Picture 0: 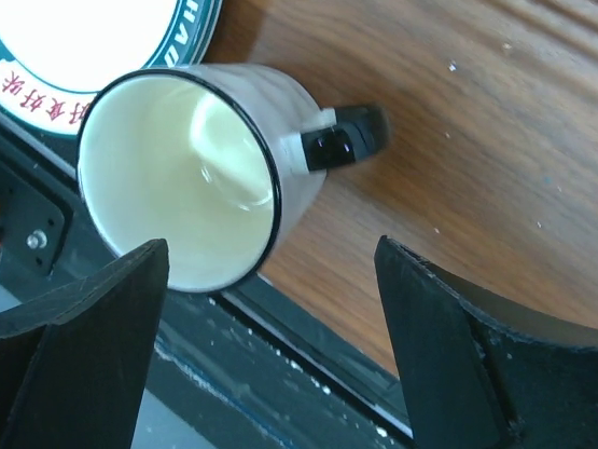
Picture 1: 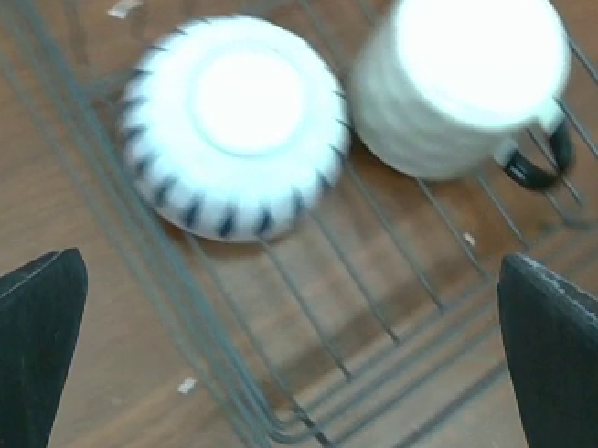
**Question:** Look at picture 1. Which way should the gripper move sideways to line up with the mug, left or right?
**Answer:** right

